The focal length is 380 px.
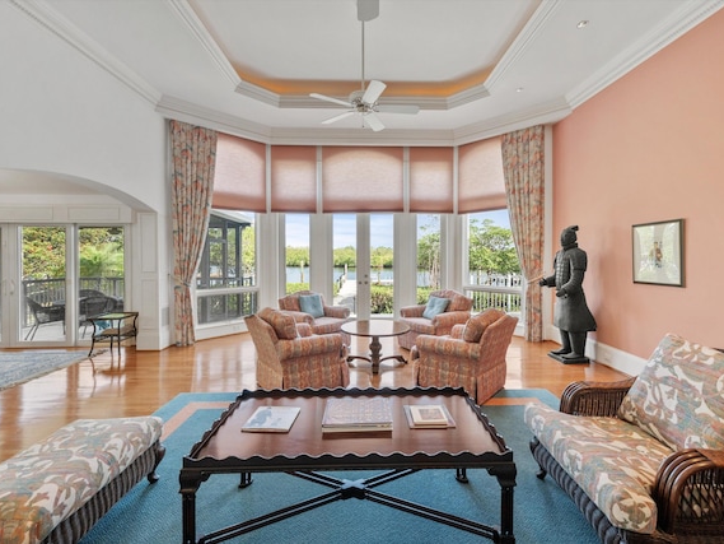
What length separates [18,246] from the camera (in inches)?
233

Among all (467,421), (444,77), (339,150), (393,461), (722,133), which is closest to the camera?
(393,461)

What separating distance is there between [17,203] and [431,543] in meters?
7.28

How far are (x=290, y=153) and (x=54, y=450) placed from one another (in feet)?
18.6

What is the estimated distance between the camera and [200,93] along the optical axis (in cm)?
531

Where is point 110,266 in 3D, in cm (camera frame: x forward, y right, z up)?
(595, -387, 8)

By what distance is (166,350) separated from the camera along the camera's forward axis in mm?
5614

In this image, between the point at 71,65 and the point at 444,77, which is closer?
the point at 71,65

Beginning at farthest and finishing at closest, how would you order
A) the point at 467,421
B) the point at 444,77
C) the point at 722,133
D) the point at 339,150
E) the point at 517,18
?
the point at 339,150
the point at 444,77
the point at 517,18
the point at 722,133
the point at 467,421

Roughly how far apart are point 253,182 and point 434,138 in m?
3.25

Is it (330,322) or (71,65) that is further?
(330,322)

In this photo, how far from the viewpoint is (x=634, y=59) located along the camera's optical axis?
160 inches

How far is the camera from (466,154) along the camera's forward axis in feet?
21.9

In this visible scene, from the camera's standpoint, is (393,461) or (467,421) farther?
(467,421)

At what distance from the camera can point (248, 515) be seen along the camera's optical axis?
2.03 meters

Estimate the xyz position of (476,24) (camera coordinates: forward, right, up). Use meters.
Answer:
(4.07, 1.24, 2.67)

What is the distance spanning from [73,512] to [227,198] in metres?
5.23

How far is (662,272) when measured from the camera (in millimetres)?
3789

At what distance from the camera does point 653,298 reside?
3945mm

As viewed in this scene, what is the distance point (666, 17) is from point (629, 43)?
486mm

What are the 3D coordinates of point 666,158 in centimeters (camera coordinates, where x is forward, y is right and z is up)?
(373, 307, 114)

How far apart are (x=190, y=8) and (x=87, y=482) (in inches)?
155

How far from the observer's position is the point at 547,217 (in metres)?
5.94
